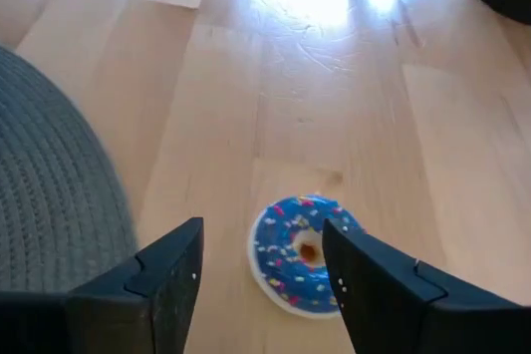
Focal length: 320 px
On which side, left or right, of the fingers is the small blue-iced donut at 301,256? right
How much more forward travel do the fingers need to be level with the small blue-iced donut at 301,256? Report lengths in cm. 0.9 cm
